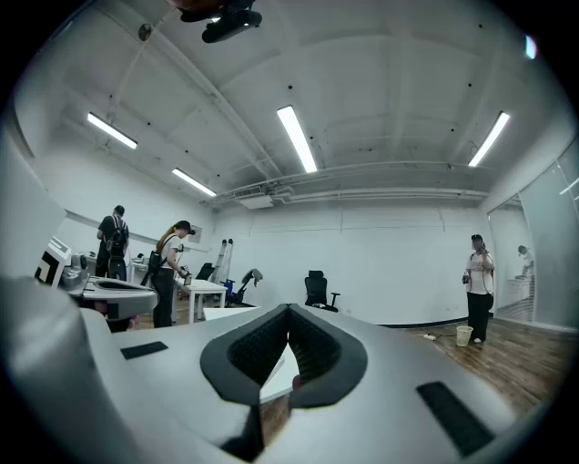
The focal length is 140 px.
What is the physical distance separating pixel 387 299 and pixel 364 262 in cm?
87.6

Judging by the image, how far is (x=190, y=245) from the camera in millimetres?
3530

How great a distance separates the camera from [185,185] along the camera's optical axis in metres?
3.18

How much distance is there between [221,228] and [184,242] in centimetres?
125.1

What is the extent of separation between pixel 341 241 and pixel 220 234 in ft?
11.93

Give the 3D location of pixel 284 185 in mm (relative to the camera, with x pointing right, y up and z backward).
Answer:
(-118, 1089, -3120)

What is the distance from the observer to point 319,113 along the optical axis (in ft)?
6.20

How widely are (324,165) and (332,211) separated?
1105 mm

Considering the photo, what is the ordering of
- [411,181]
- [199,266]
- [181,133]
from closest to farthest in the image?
[181,133] → [411,181] → [199,266]

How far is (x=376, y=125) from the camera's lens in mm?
1886

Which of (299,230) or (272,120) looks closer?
(272,120)

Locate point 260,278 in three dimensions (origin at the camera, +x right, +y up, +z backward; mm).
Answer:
(-623, -1007, -2849)

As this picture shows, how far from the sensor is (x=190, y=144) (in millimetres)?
2216

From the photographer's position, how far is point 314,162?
2011 mm

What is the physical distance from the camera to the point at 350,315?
2.38 m

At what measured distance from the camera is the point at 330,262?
2.83 metres

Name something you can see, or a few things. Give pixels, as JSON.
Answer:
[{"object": "small bin", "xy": [464, 335]}]
